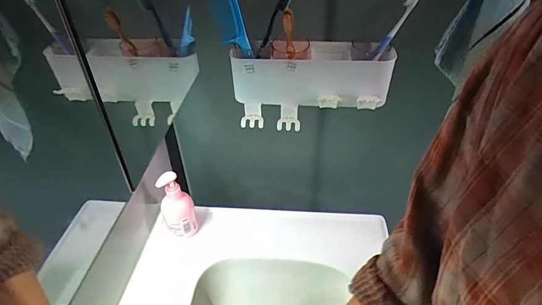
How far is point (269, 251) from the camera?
0.760 metres

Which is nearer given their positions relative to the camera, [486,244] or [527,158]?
[527,158]

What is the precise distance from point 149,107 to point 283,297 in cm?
43.8

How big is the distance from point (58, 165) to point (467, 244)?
0.957m

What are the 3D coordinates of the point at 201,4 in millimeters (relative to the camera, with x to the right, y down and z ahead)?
(-120, -256, 603)

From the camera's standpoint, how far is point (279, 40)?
0.578 m

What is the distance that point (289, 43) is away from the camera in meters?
0.518

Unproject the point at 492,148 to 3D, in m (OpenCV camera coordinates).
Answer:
(0.160, -0.003, 0.252)

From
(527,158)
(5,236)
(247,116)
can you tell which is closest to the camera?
(527,158)

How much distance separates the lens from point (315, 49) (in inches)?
22.46

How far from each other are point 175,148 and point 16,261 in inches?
12.71

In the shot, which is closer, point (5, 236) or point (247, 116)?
point (5, 236)

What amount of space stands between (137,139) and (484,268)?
57.9cm

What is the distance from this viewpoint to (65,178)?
0.952 m

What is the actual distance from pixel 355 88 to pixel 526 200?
363 mm

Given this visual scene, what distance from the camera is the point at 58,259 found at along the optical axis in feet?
2.226

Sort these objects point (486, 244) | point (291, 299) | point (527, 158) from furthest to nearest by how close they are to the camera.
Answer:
point (291, 299)
point (486, 244)
point (527, 158)

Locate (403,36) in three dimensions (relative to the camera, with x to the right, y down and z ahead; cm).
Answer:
(20.8, -18.3, 54.7)

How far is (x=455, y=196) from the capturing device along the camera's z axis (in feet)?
1.110

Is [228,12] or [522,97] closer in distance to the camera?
[522,97]

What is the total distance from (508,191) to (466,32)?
390mm

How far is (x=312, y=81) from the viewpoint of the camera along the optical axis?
55.7cm

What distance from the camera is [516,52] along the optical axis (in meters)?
0.240
